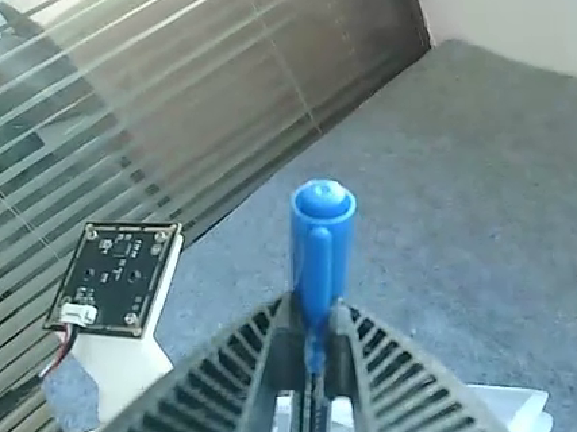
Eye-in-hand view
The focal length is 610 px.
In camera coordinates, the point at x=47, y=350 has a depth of 73 cm.
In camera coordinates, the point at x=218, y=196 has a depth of 76 cm.
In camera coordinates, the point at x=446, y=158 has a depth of 61 cm.
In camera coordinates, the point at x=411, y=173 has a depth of 62 cm.
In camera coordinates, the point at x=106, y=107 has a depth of 66 cm.
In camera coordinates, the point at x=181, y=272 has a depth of 68 cm.
